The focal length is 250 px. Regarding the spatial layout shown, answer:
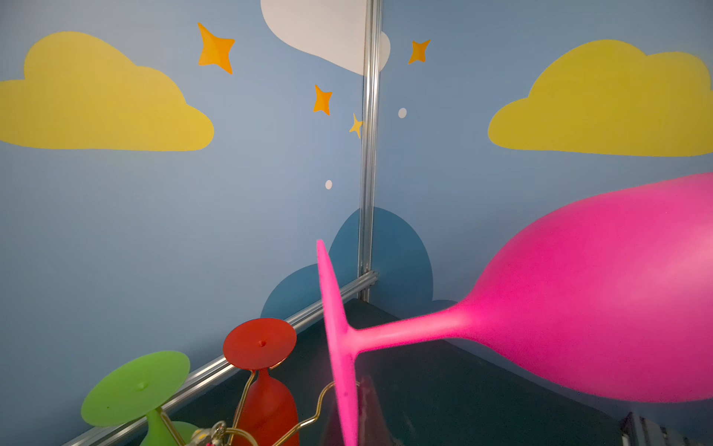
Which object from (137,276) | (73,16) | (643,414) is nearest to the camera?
(73,16)

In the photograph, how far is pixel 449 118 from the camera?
2.053 feet

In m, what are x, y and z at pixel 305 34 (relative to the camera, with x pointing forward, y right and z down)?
(0.538, -0.099, -0.427)

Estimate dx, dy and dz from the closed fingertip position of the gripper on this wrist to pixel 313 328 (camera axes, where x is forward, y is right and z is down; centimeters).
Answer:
(65.8, -11.2, 17.6)

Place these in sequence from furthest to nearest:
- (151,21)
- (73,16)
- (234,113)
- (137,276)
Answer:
(234,113) > (137,276) > (151,21) > (73,16)

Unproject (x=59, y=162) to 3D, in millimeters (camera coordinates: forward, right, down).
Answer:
(325, -378, -105)

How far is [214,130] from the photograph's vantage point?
45.1 cm

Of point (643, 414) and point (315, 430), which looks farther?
point (643, 414)

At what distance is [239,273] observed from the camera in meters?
0.56

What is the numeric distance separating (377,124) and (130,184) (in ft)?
2.01

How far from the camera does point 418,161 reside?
703mm

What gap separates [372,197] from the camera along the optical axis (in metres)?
0.83

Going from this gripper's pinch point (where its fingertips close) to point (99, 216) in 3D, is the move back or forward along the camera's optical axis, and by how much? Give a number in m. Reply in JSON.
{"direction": "forward", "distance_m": 0.272}

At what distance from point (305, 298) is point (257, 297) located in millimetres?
164

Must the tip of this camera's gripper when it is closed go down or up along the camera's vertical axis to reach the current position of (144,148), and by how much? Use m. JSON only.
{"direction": "up", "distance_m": 0.194}

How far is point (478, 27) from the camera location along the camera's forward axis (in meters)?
0.55

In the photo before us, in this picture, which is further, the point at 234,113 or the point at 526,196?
the point at 526,196

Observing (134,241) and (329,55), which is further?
(329,55)

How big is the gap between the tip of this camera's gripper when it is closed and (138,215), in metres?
0.47

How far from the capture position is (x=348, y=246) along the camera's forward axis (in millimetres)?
844

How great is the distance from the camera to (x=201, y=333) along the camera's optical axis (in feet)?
1.74

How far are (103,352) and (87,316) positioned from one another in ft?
0.22

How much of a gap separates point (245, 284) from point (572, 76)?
77.3 cm

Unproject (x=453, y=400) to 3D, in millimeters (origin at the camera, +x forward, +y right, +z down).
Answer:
(562, 230, 318)

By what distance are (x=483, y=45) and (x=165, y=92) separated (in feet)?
2.05

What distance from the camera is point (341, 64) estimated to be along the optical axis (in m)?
0.63

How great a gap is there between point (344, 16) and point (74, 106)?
56.2 centimetres
